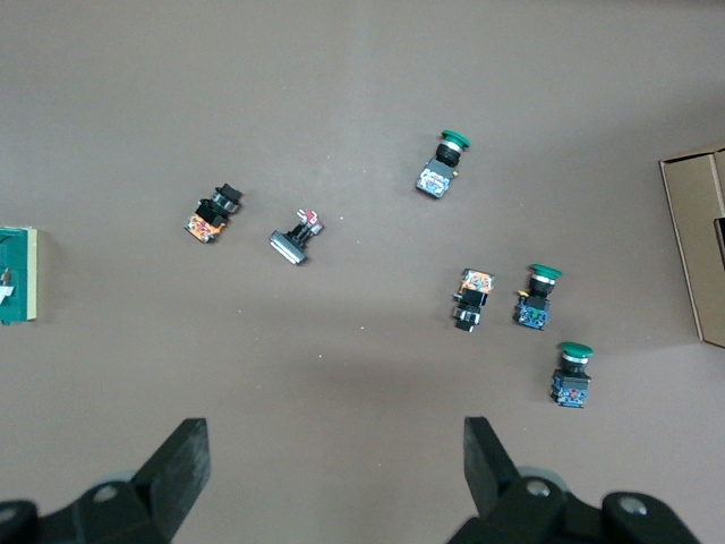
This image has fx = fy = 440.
The distance from the camera to the spot at 205,49 is 21.6 in.
The distance of the spot at 188,410 from the spot at 205,49 is about 18.6 in.
Looking through the camera, the spot at 451,198 is about 22.0 in away.
From the lens, the spot at 448,73 is about 21.4 in away.
Measured from the camera, the spot at 283,111 is 21.8 in away.
